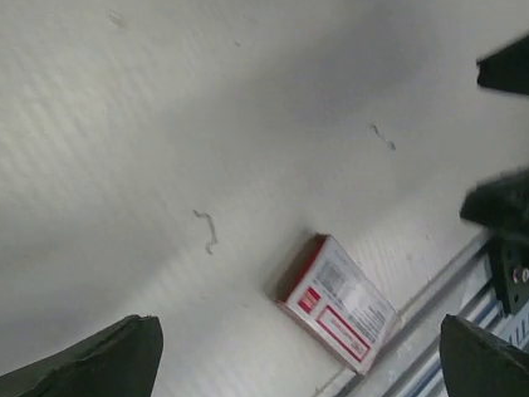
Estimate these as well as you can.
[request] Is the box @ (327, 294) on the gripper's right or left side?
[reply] Right.
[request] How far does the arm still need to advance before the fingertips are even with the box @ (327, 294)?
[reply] 2.1 inches.
